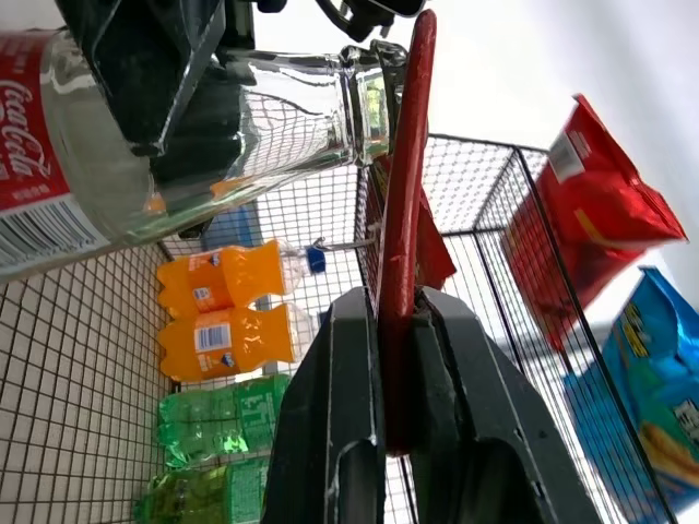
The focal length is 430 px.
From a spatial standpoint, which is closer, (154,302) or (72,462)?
(72,462)

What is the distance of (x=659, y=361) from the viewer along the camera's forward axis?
0.288 meters

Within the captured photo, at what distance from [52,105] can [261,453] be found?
0.324 m

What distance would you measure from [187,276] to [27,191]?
320 mm

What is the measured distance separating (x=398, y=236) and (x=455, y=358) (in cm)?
2.6

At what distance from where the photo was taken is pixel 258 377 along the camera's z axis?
15.49 inches

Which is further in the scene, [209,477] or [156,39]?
[209,477]

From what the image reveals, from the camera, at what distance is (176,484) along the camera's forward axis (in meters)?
0.328

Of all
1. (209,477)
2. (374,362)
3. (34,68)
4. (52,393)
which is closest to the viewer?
(374,362)

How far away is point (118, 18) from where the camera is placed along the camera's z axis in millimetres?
68

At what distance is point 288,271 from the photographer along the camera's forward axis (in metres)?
0.434

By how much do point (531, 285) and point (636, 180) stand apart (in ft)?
0.484

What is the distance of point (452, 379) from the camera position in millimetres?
66

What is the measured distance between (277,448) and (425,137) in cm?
6.7

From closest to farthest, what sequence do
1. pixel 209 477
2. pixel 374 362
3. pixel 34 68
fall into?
pixel 374 362 → pixel 34 68 → pixel 209 477

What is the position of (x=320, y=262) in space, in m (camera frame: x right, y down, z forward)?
(-0.026, 0.001, 0.487)

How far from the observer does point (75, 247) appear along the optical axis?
0.108 meters

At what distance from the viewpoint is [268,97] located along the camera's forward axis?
0.371 ft

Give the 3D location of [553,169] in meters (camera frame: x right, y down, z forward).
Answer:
(0.197, -0.087, 0.403)

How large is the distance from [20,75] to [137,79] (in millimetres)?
39

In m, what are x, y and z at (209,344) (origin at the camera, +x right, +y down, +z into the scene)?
(-0.119, 0.074, 0.381)

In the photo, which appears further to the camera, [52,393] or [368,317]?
[52,393]

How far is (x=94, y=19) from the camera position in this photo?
67 millimetres
